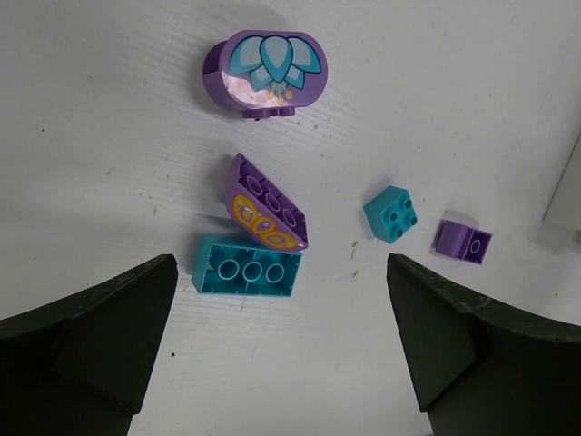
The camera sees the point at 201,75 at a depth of 196 mm.
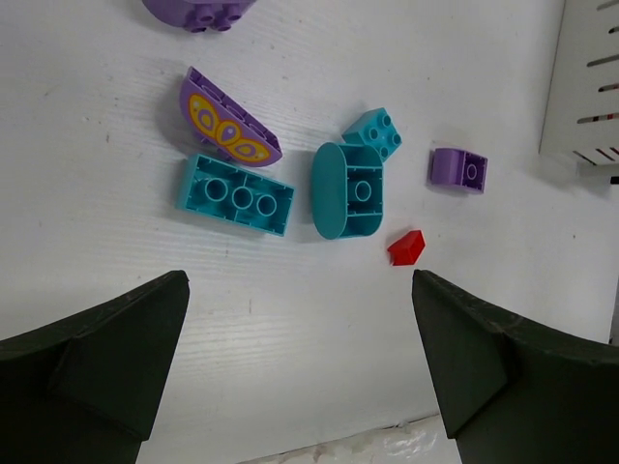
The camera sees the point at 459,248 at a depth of 365 mm.
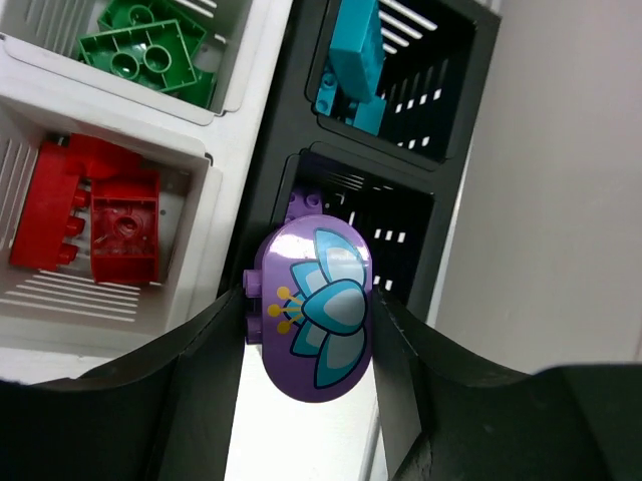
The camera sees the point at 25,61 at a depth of 130 mm.
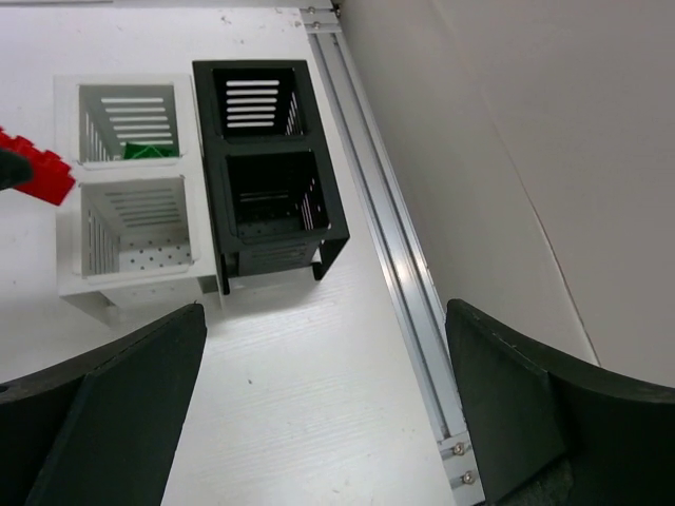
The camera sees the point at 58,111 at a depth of 326 mm.
